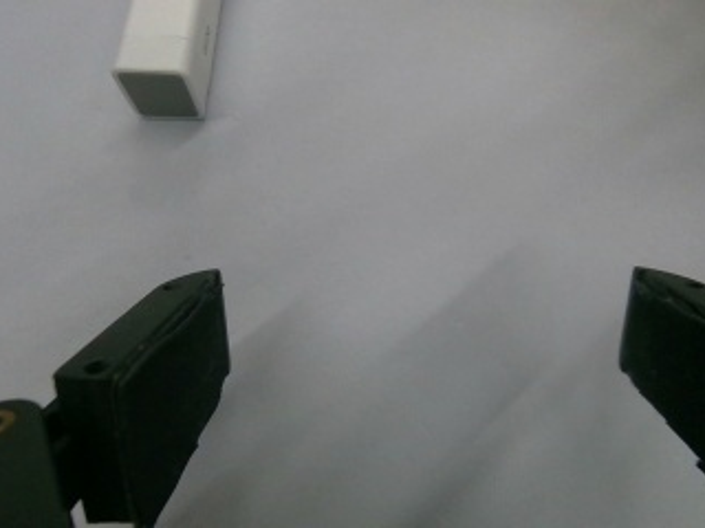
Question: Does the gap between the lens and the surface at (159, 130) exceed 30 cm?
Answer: No.

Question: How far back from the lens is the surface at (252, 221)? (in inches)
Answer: 5.1 in.

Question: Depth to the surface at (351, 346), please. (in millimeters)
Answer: 118 mm.

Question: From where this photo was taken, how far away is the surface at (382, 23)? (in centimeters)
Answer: 16.0 cm.

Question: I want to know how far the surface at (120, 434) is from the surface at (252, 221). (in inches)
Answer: 3.0 in.

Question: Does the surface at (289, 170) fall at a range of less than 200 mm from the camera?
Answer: Yes.

